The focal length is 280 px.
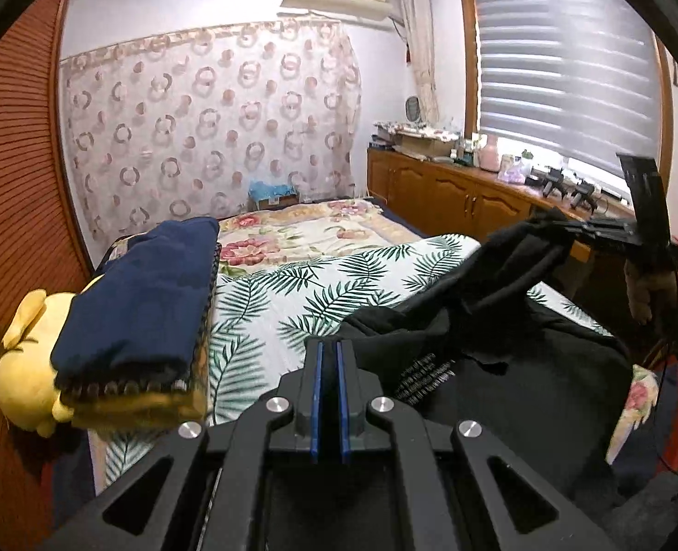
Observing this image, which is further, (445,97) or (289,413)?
(445,97)

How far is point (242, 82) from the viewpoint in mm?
1561

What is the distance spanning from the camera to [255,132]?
179.9cm

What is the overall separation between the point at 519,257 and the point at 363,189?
2.267m

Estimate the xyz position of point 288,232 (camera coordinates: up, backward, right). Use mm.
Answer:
(200, -1285, -231)

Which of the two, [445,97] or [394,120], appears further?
[394,120]

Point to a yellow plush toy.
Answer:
(28, 371)

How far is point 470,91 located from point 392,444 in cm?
225.2

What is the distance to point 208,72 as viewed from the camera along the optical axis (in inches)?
55.59

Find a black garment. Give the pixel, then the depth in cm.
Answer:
[507,366], 27.0 cm

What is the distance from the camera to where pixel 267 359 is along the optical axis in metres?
0.306

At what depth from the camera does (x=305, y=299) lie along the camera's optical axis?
1.326 feet

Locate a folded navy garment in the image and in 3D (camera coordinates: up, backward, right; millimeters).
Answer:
(143,302), at (-27, -240, -200)

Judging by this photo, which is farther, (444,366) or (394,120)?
(394,120)

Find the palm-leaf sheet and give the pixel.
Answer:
(286,293)

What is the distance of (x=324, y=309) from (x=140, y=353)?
0.246 meters

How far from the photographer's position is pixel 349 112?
1.980 m

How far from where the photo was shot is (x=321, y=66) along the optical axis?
171.0cm

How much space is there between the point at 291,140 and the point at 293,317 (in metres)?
1.918

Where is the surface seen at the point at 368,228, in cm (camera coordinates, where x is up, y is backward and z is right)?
(22.3, -131.9, 14.1)

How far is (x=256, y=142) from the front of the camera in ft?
6.038
